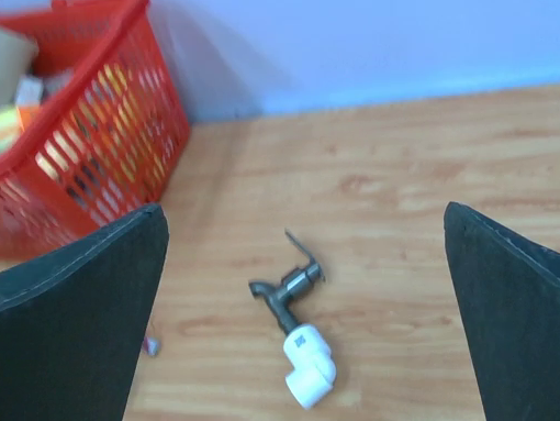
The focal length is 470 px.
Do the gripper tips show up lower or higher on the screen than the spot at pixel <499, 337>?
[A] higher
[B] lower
[A] higher

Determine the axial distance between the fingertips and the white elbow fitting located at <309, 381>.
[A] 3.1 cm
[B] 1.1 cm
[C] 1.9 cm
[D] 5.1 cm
[A] 3.1 cm

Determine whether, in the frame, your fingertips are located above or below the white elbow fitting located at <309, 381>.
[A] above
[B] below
[A] above

